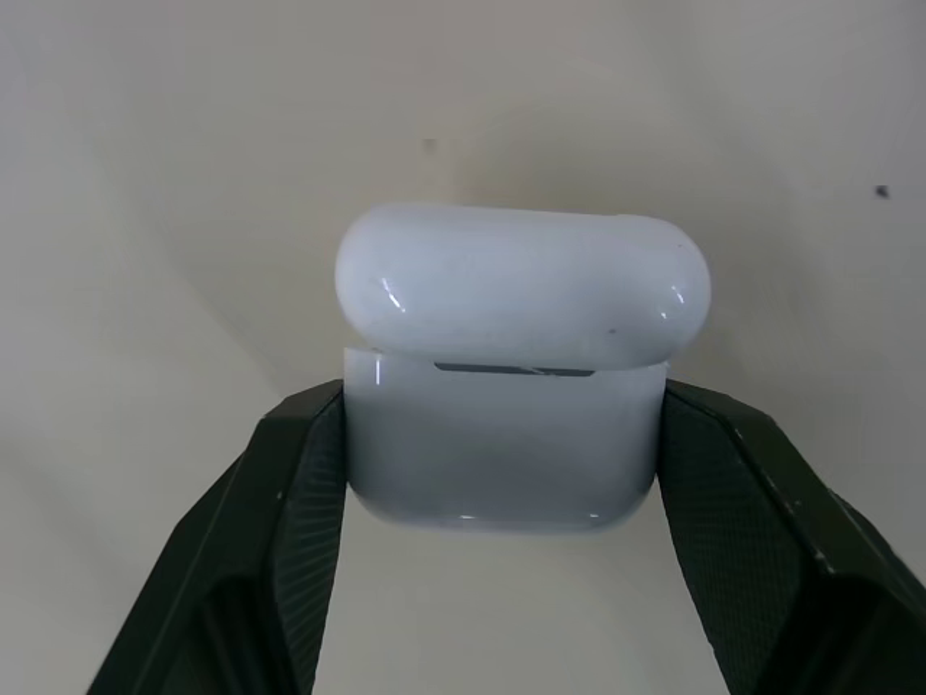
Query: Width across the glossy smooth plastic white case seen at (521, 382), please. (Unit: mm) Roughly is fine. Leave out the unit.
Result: 49
